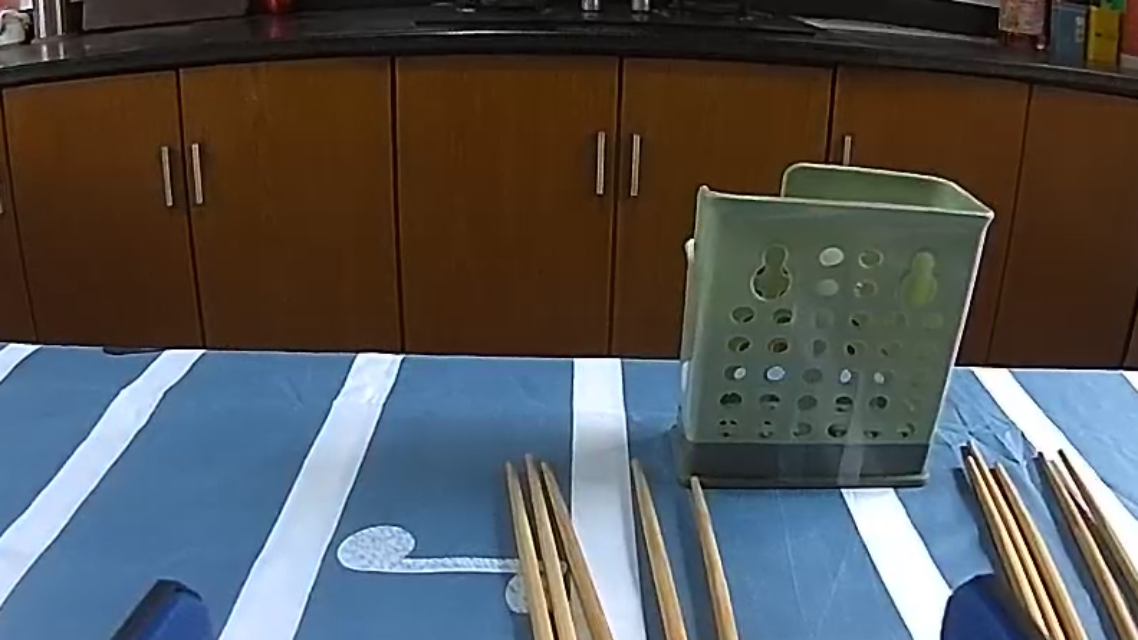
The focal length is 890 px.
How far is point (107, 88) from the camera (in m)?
1.366
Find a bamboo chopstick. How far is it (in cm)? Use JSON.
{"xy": [642, 501], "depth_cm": 40.4}
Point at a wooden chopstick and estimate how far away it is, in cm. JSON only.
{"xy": [530, 578], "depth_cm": 34.6}
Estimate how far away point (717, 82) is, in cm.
147.1
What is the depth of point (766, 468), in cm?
42.2
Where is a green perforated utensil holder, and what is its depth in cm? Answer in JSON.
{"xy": [826, 299], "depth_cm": 38.3}
